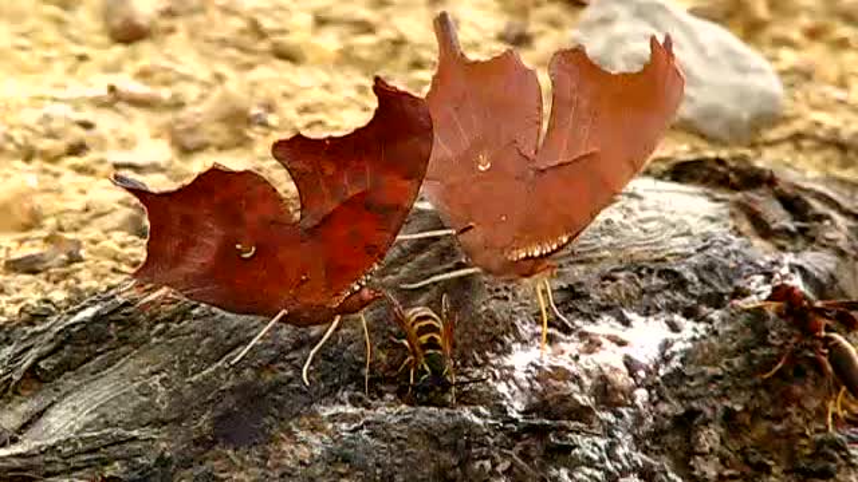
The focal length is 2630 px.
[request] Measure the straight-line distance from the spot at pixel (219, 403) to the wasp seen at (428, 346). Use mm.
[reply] 26 millimeters or so.
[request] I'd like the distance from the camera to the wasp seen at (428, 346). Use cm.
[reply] Somewhere near 31.3 centimeters.
